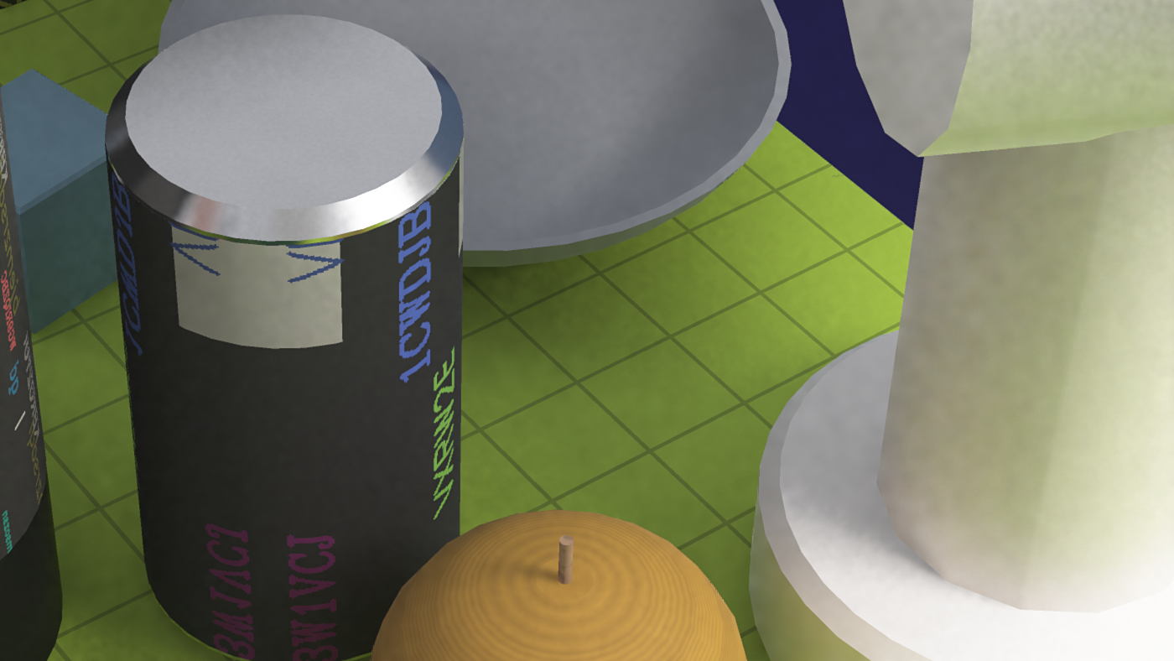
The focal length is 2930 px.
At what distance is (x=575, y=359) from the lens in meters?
0.67

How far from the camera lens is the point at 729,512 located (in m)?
0.64

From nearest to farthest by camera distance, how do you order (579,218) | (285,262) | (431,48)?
1. (285,262)
2. (579,218)
3. (431,48)

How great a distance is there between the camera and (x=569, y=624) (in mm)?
523

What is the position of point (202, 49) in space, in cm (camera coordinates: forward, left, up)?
(55.2, 7.2, 5.3)

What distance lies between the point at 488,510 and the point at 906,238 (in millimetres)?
137

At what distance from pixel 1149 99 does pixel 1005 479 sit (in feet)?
0.34

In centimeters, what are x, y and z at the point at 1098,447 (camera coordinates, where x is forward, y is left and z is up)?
(54.1, -9.5, -2.2)

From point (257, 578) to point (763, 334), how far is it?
0.509 ft

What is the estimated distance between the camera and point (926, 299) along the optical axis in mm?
547

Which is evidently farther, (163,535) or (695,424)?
(695,424)

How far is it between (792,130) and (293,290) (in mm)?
1475

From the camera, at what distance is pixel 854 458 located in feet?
1.97

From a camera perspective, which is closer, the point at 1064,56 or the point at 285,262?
the point at 1064,56

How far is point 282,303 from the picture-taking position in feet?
1.73

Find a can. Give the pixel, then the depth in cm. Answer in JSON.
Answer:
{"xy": [289, 327], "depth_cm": 53.2}

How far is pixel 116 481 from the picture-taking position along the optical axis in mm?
637

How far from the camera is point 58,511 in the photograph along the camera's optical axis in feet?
2.07
